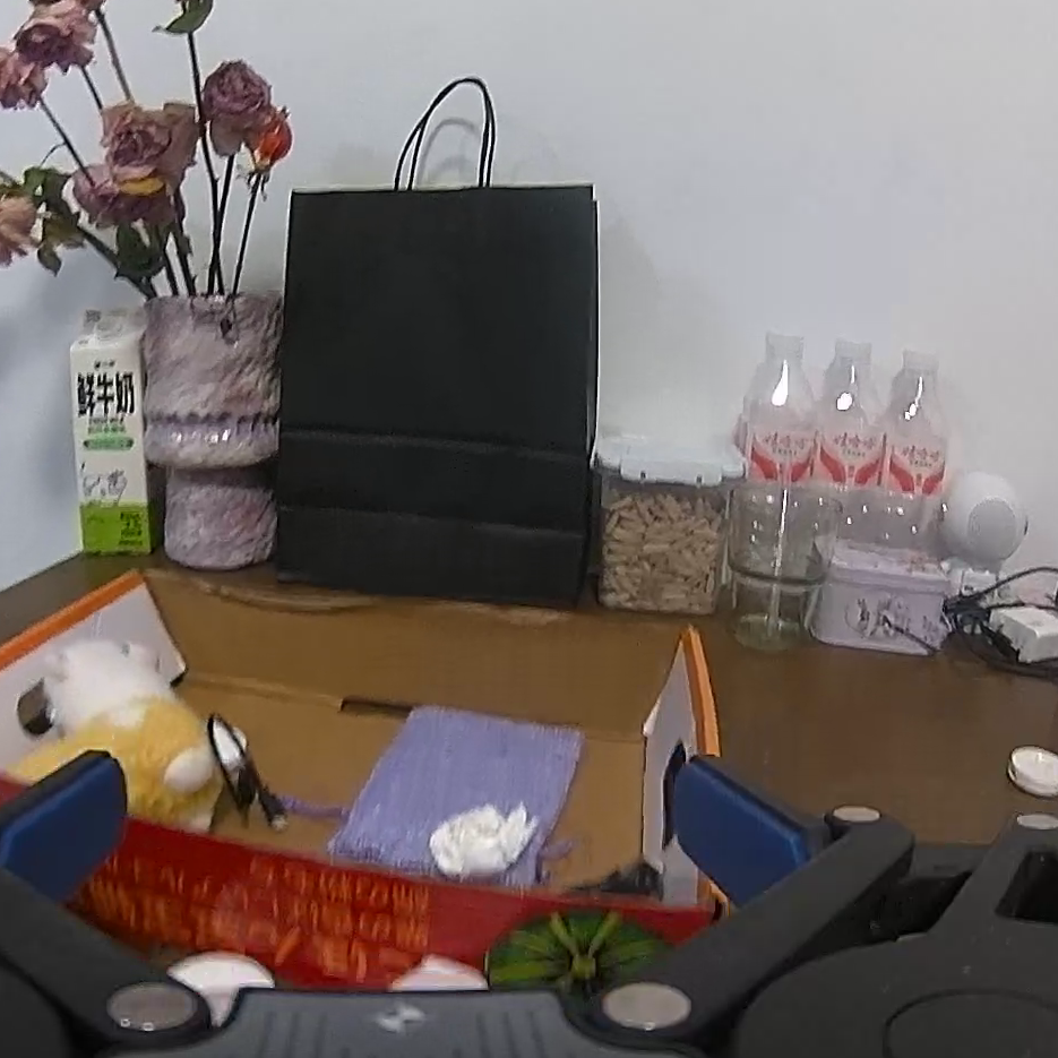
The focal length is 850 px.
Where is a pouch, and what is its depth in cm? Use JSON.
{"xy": [459, 780], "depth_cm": 40.9}
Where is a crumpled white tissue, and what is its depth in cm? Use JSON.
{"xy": [482, 836], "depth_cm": 33.2}
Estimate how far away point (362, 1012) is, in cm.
5.5
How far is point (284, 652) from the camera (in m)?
0.499
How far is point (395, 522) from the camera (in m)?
0.683
